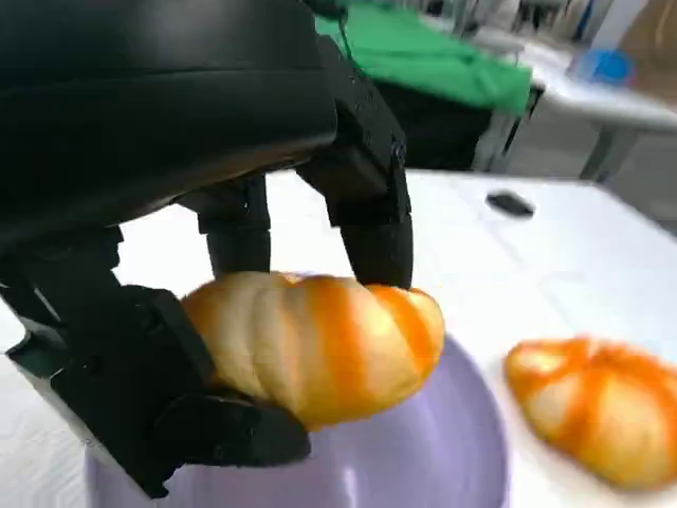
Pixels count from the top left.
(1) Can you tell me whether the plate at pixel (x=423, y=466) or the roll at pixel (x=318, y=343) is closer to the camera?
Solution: The roll sits closer.
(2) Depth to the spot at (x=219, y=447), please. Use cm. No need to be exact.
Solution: About 9 centimetres from the camera.
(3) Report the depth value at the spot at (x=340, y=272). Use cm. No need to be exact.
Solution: Maybe 35 centimetres.
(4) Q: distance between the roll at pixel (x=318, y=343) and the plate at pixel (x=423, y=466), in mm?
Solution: 152 millimetres
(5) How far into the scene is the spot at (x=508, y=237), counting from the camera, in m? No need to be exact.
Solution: The camera is 0.45 metres from the spot at (x=508, y=237).
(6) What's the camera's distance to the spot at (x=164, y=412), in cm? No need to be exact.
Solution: Its depth is about 8 centimetres.
